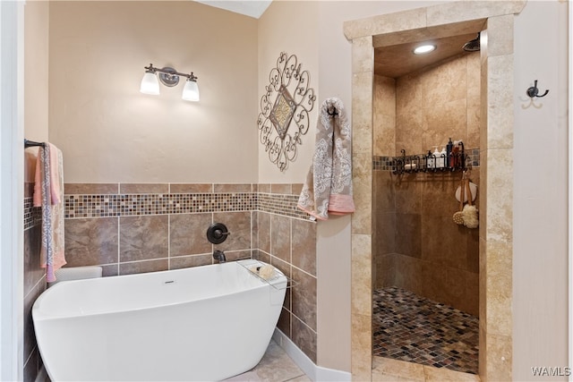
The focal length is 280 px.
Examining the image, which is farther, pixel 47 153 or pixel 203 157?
pixel 203 157

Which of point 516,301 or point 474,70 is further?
point 474,70

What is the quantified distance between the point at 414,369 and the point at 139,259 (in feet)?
7.01

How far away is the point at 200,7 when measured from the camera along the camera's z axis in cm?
242

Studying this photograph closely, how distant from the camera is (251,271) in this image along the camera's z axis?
7.15 feet

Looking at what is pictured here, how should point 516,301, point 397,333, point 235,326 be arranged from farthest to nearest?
point 397,333 > point 235,326 > point 516,301

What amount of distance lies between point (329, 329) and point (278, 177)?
1180mm

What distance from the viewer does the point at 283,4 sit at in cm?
221

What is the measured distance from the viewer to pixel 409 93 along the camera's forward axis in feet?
10.4

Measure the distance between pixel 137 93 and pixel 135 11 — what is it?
2.15ft

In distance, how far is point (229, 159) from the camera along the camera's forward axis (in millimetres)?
2547

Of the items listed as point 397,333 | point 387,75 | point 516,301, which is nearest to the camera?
point 516,301

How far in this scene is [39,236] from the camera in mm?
1745

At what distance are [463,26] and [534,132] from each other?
2.30 feet

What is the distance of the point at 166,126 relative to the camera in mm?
2301

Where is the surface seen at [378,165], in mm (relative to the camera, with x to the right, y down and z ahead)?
(1086, -307, 3273)

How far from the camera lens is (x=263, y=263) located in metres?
2.41

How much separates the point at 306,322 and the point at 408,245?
1856 millimetres

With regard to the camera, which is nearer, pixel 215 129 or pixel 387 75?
pixel 215 129

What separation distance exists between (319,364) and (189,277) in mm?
1177

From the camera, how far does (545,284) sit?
141 cm

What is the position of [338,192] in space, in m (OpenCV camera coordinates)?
(0.32, 0.01, 1.67)

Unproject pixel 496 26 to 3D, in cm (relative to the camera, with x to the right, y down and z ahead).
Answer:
(111, -87, 146)
